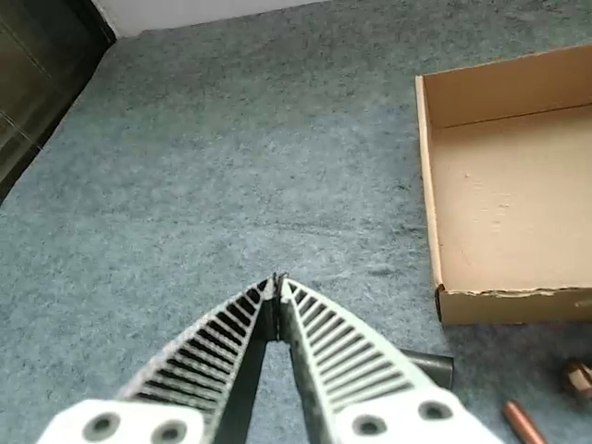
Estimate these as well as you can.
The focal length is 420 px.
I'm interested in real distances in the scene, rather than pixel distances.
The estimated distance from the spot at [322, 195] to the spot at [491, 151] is 4.7 in.
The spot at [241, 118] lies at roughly 15.4 in from the camera.
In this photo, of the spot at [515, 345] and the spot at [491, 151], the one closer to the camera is the spot at [515, 345].
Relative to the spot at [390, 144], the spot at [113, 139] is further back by 4.8 in.
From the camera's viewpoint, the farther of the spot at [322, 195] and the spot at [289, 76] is the spot at [289, 76].
